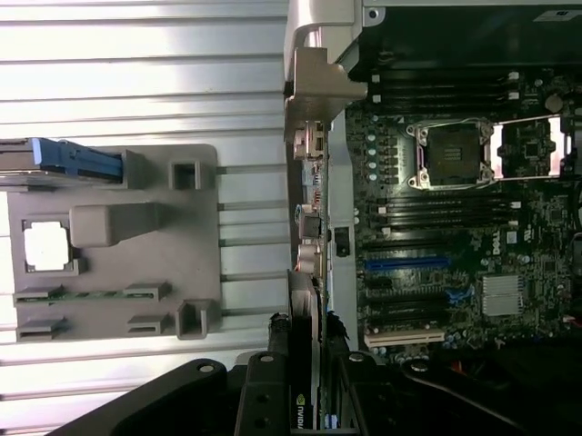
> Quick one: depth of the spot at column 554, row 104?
Seen from the camera, the spot at column 554, row 104 lies at a depth of 38.4 cm.
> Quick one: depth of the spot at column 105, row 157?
Seen from the camera, the spot at column 105, row 157 lies at a depth of 31.3 cm.
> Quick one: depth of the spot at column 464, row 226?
Seen from the camera, the spot at column 464, row 226 lies at a depth of 39.1 cm.
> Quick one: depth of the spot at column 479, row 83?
Seen from the camera, the spot at column 479, row 83 lies at a depth of 38.0 cm.
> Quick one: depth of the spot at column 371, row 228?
Seen from the camera, the spot at column 371, row 228 lies at a depth of 38.6 cm.
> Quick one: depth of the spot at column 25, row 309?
Seen from the camera, the spot at column 25, row 309 lies at a depth of 38.2 cm.
